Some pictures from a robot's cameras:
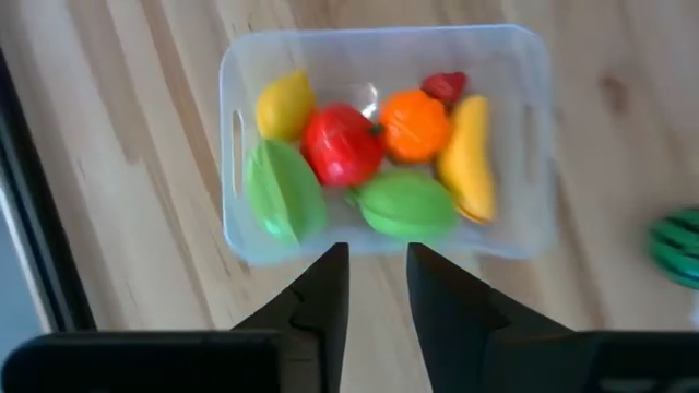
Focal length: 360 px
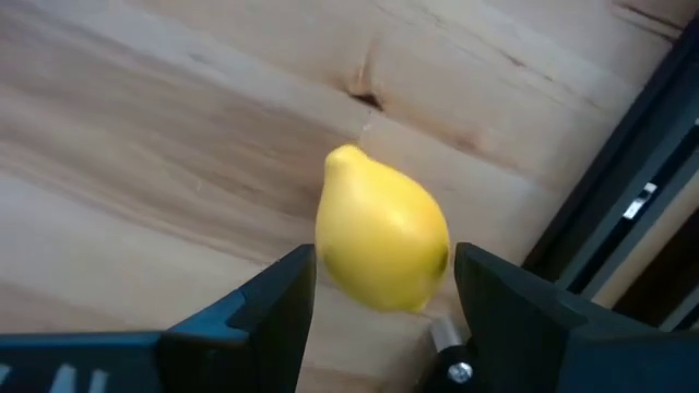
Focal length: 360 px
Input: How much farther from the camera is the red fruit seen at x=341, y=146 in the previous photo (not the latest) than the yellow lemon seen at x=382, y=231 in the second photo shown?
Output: 12.9 centimetres.
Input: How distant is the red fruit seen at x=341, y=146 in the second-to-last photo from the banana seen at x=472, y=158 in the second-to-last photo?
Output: 9.2 centimetres.
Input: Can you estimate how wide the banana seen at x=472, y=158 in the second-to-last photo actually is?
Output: 3.7 centimetres.
